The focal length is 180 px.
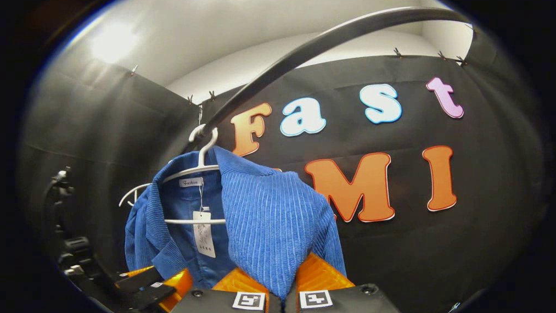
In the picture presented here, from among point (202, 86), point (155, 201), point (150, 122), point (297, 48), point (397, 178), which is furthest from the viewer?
point (202, 86)

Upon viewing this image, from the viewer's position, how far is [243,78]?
5.192ft

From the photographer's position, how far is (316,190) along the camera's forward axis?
2.578 ft

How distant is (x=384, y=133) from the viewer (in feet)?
2.32

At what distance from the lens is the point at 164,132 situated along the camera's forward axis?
100.7 centimetres

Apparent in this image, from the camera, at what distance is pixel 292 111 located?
3.137 ft

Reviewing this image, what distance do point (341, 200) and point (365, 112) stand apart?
1.633 feet

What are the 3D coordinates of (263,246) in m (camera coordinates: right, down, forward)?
(-0.011, 0.071, 0.106)

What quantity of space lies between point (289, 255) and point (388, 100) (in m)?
0.93

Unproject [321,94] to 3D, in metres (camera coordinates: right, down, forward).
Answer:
(0.244, -0.400, 0.907)

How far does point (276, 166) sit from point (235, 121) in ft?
1.57

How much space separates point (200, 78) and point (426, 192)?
2.48 meters

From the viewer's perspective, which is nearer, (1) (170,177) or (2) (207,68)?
(1) (170,177)

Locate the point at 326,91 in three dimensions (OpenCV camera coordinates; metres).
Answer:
(0.269, -0.420, 0.901)

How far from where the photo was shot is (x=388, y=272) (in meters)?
0.50

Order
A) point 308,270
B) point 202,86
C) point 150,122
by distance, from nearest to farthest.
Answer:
point 308,270
point 150,122
point 202,86

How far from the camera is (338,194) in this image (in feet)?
2.41

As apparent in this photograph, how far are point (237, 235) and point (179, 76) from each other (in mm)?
2870

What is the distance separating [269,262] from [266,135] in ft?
3.03

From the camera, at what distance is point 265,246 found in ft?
0.35

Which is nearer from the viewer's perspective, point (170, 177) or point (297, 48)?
point (297, 48)

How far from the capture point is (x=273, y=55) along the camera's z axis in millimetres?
1676
